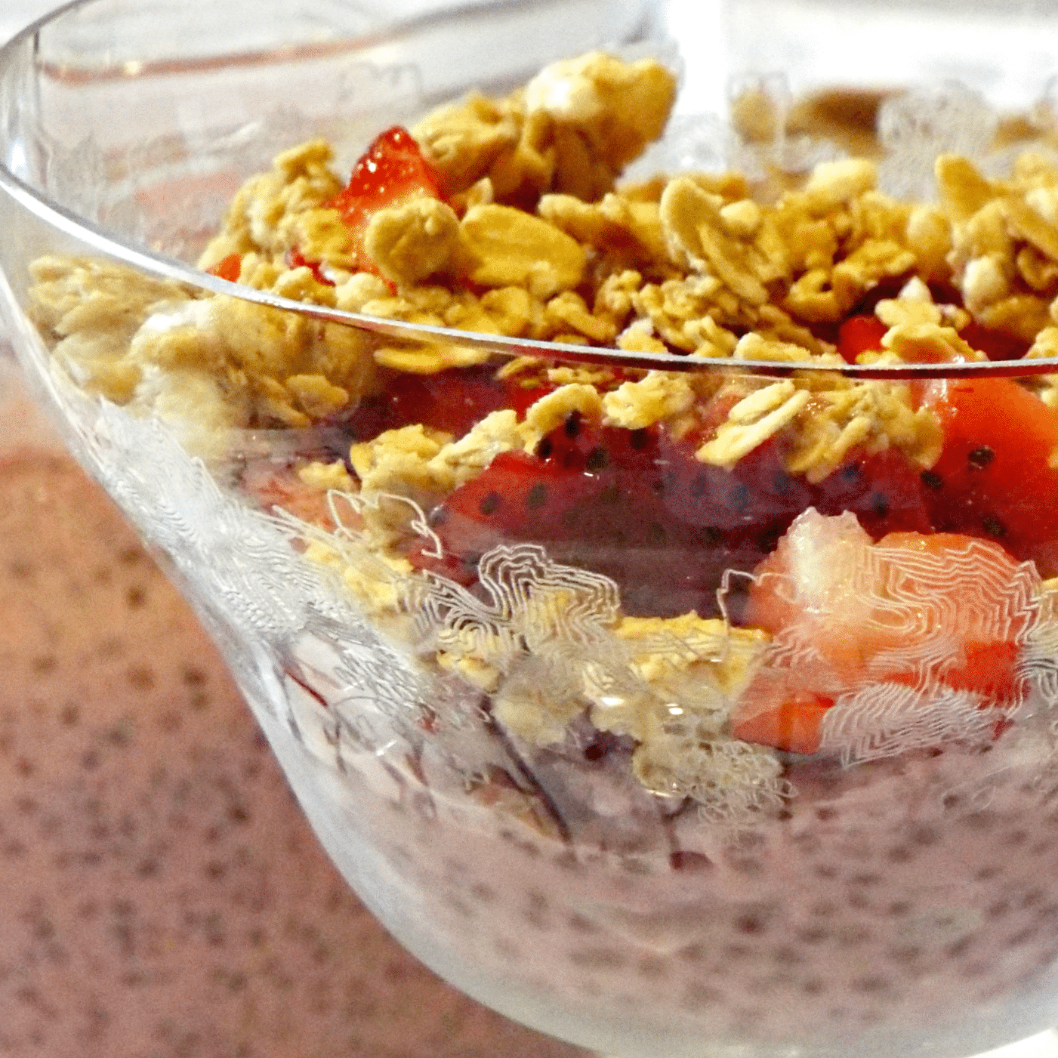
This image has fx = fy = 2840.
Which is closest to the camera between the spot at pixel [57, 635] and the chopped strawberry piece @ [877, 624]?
chopped strawberry piece @ [877, 624]

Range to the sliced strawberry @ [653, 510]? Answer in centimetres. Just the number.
16.6

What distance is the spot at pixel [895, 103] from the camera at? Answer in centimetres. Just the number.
24.8

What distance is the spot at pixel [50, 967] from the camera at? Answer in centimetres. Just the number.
23.9

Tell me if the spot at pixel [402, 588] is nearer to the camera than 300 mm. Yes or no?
Yes.

